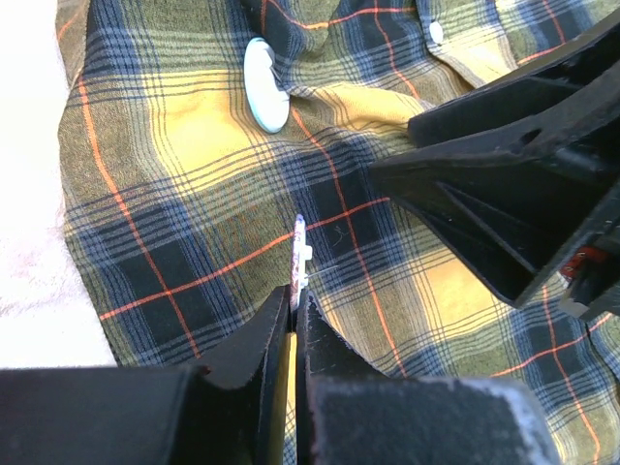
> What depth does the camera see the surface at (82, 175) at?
6.0 in
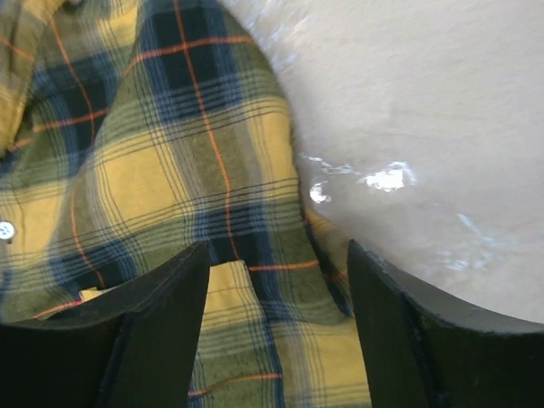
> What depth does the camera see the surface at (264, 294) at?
8.2 in
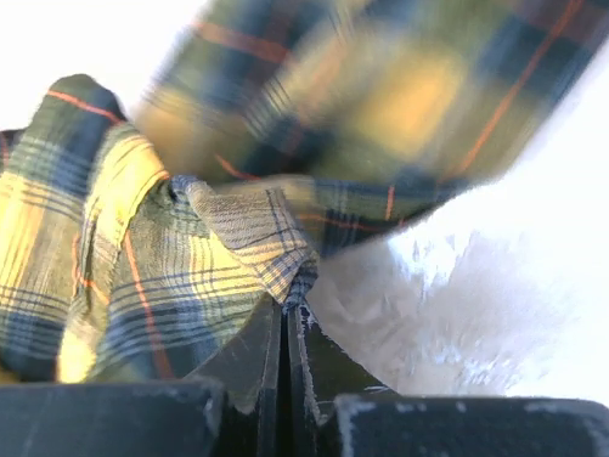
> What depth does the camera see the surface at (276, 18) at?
11.0 in
